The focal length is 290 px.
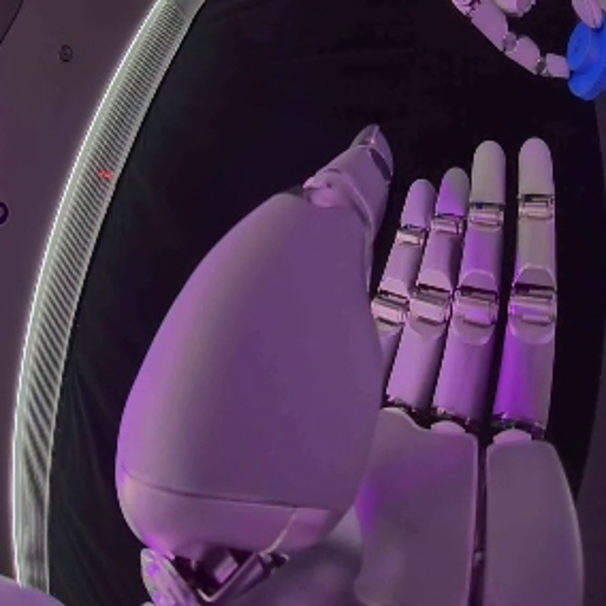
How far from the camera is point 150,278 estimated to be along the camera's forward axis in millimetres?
928

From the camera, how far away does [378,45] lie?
683mm

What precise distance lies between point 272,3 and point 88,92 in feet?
3.018

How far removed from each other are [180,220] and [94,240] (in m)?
0.604

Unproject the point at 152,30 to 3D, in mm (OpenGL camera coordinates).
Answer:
(-823, 1088, -1116)

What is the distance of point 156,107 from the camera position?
1165 mm

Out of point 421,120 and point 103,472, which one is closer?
point 421,120

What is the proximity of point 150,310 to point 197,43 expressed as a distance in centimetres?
106.8

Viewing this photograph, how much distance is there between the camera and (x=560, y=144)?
1.447 feet

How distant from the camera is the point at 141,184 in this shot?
42.02 inches

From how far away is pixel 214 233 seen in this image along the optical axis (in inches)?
32.32

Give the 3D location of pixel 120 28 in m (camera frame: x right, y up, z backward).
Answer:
(-0.955, 1.038, -1.011)

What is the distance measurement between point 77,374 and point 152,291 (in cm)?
58.7

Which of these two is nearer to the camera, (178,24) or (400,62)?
(400,62)

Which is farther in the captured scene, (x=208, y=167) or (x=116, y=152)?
(x=116, y=152)

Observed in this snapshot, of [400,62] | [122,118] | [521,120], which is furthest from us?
[122,118]

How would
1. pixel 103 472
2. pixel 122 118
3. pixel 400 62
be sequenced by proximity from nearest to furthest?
pixel 400 62, pixel 103 472, pixel 122 118

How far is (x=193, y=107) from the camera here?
1.017 m

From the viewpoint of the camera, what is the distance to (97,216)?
1.131 m

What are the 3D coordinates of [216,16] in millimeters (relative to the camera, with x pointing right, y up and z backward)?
(-471, 1141, -1134)

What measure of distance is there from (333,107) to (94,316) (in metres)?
1.139

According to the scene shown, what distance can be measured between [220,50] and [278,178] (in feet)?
2.358

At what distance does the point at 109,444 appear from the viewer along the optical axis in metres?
0.897
